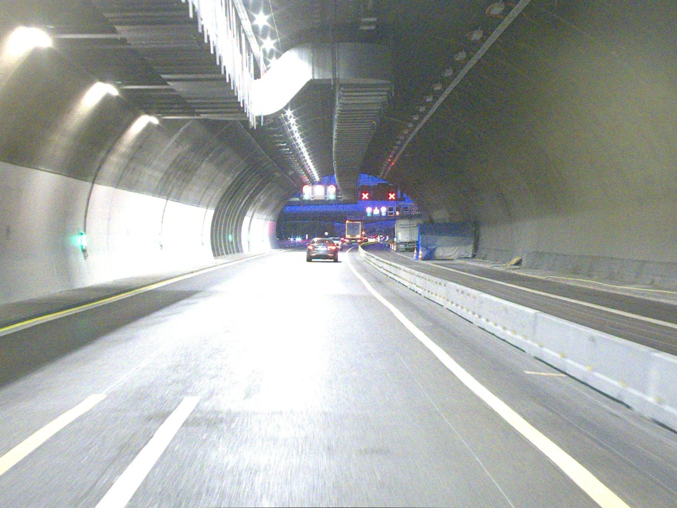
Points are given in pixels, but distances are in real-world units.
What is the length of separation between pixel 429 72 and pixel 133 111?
1999 cm

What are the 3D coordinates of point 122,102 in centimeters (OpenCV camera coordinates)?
(-552, -384, 3689)

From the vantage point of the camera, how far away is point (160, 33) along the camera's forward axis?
2619cm

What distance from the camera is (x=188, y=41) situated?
2727cm

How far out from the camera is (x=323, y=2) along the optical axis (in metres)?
39.7

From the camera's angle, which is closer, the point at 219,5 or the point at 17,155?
the point at 219,5

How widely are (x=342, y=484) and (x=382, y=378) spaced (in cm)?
678

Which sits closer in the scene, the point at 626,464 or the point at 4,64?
the point at 626,464

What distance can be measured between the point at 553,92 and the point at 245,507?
41.1 m

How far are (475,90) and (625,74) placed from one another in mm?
19100

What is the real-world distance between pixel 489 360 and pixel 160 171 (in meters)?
35.3

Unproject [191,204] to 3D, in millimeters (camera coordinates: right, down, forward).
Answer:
(-6806, -2264, 67143)

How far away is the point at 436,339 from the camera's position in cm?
2147

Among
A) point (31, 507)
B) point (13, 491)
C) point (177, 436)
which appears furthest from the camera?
point (177, 436)

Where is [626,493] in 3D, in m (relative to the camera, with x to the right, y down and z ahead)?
(1.72, 1.42, 8.70)

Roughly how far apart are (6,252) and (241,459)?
21426 millimetres

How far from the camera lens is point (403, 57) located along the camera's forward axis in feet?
153

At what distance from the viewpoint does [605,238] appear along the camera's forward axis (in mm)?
53008

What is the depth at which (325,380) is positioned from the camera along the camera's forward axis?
51.3 feet

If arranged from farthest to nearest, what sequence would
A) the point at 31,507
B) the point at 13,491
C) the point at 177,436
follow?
the point at 177,436, the point at 13,491, the point at 31,507

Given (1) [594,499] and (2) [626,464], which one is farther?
(2) [626,464]

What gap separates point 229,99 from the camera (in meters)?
38.6

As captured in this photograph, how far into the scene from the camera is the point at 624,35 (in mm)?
34915
